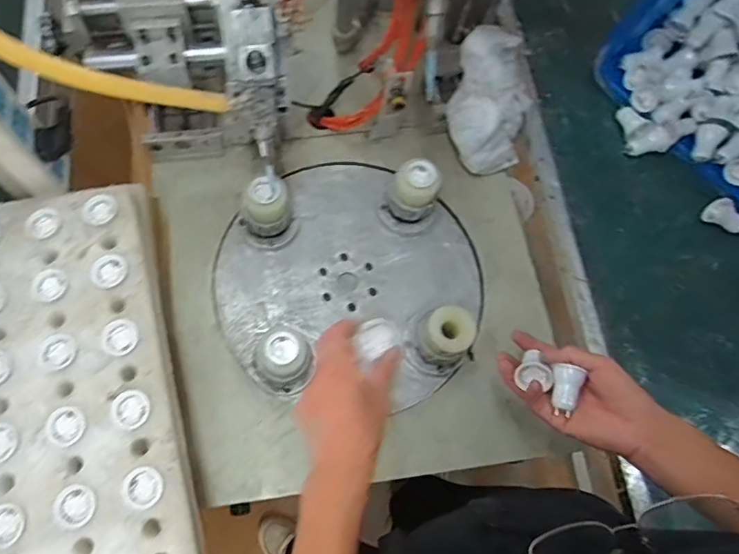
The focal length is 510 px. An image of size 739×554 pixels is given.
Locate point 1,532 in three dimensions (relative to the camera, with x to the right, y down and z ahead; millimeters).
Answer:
(-323, 225, 420)

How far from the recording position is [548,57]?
0.762m

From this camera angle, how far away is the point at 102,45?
574mm

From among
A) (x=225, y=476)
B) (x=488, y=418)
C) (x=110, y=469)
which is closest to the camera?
(x=110, y=469)

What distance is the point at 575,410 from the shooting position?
0.505 m

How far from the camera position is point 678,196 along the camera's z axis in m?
0.706

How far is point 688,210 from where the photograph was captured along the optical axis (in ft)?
2.325

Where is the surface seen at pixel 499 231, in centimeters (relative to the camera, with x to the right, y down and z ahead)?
(17.2, -6.1, 71.3)

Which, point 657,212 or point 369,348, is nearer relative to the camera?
point 369,348

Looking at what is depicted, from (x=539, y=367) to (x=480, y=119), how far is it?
1.119 feet

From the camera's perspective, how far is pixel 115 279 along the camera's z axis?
0.499 metres

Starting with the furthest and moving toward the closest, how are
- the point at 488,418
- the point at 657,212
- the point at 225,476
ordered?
1. the point at 657,212
2. the point at 488,418
3. the point at 225,476

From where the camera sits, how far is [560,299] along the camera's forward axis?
66.6cm

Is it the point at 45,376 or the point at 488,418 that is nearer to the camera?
the point at 45,376

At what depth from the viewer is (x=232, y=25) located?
19.15 inches

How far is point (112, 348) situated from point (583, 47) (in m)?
0.745

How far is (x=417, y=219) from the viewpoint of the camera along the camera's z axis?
681 millimetres

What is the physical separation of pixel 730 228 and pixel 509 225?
0.884 ft

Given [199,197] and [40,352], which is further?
[199,197]

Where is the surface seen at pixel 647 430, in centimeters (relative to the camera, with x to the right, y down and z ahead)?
(23.6, 13.2, 47.1)

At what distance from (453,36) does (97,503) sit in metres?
0.715

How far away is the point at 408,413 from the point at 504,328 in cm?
16.7

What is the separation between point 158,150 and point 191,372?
297 millimetres
